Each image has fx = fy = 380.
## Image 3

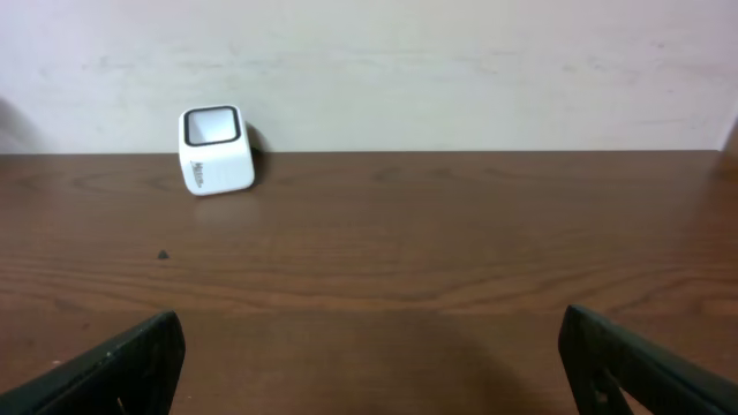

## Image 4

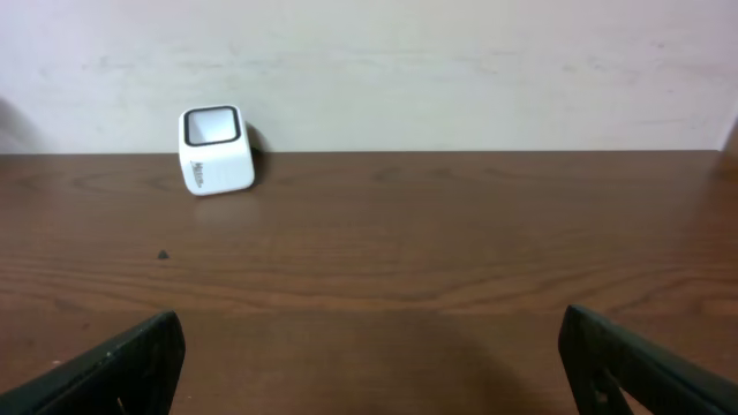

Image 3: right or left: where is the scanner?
left

